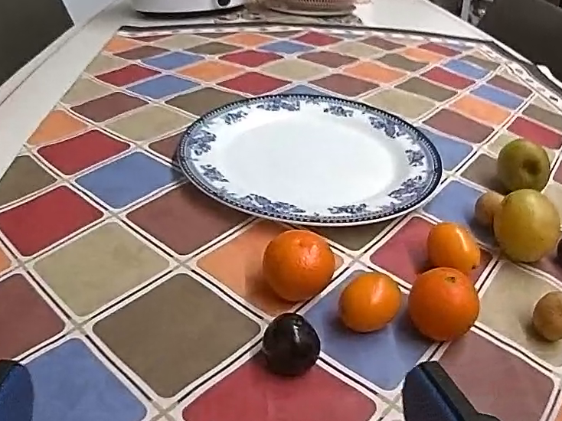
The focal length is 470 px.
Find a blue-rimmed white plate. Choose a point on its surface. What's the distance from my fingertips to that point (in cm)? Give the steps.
Where the fingertips would meet: at (216, 356), depth ≈ 13.1 cm
Blue-rimmed white plate: at (284, 158), depth ≈ 38.9 cm
Forward = object depth − fingertip depth = 38.9 − 13.1 = 25.8 cm
Right of the fingertips ≈ 5.6 cm
Down from the fingertips ≈ -9.9 cm
Distance = √(forward² + right² + down²) = √(25.8² + 5.6² + (-9.9)²) = 28.2 cm
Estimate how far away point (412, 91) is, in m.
0.524
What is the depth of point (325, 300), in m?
0.265
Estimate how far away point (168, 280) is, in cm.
28.2
